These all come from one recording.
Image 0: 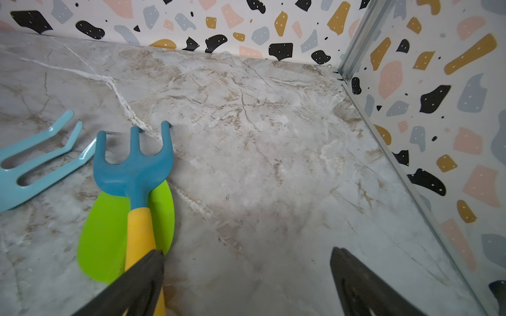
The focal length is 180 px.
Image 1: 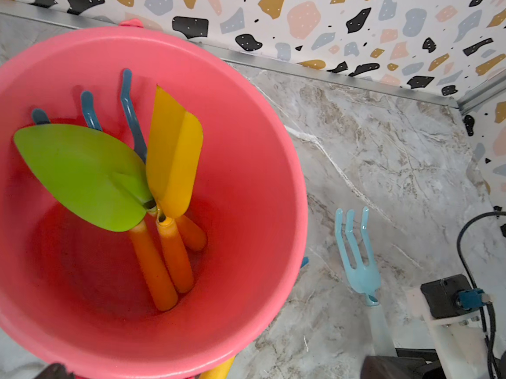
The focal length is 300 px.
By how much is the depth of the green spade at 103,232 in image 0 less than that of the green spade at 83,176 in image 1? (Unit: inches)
2.3 inches

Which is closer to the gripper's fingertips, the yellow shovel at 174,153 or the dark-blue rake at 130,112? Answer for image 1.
The yellow shovel

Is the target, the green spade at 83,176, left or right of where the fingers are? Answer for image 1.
Left

